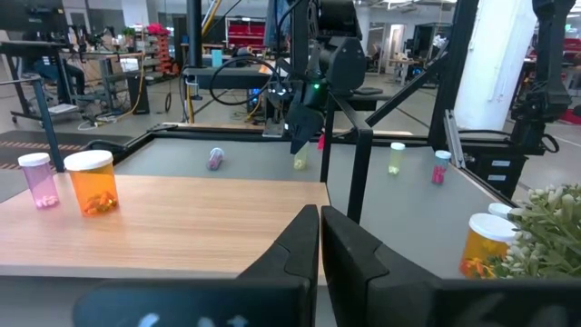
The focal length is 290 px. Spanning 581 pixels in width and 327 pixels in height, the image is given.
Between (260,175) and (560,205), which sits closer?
(560,205)

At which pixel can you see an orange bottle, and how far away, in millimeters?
(93, 182), 337 millimeters

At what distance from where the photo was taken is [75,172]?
0.331 m

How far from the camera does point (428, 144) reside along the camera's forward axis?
73.5 cm

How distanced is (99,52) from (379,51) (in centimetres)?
301.2

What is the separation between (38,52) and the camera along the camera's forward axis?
2.923 m

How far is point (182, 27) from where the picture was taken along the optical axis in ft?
10.424

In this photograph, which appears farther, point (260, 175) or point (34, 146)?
point (34, 146)

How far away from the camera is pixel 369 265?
0.063m

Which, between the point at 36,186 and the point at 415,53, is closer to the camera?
the point at 36,186

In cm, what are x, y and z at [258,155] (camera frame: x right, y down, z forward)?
(-7.7, -2.3, 65.5)

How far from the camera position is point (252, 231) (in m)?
0.338

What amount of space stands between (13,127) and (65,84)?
648 millimetres

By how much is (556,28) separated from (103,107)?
3808mm

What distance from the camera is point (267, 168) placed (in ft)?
1.972

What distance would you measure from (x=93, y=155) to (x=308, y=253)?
0.396 m

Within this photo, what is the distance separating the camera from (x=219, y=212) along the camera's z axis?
37.0cm

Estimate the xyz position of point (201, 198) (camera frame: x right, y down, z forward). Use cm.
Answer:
(-12.3, 4.4, 39.7)
